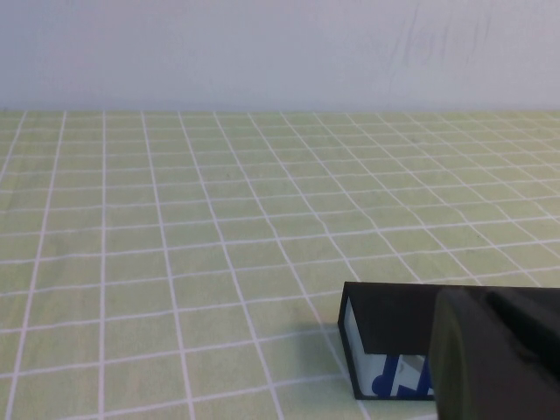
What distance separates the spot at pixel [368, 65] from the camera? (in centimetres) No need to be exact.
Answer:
76 cm
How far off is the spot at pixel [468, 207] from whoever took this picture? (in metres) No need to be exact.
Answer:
0.54 m
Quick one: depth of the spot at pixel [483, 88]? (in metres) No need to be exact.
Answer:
0.82 m
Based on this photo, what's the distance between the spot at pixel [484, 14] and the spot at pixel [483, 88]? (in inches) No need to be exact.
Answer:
4 in
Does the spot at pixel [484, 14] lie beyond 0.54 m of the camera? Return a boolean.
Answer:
true
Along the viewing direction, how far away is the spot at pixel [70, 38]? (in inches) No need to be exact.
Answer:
26 in
